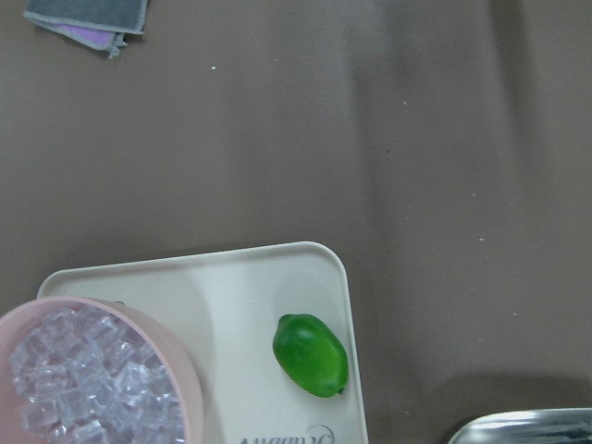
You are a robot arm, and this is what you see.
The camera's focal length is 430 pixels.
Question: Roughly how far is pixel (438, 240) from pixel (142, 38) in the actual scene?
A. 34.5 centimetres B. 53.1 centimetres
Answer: A. 34.5 centimetres

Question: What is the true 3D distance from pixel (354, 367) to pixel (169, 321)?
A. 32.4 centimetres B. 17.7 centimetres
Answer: B. 17.7 centimetres

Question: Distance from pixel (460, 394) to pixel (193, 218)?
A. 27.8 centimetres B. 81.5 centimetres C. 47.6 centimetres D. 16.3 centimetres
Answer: A. 27.8 centimetres

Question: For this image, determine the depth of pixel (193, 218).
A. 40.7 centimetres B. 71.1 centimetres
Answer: A. 40.7 centimetres

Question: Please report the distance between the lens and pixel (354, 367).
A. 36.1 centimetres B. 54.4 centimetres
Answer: A. 36.1 centimetres

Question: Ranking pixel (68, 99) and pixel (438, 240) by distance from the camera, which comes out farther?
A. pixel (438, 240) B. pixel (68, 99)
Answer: B. pixel (68, 99)

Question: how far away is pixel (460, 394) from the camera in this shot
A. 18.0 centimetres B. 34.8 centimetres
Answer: B. 34.8 centimetres

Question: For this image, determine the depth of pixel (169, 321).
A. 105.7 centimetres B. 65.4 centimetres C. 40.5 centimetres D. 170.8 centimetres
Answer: C. 40.5 centimetres

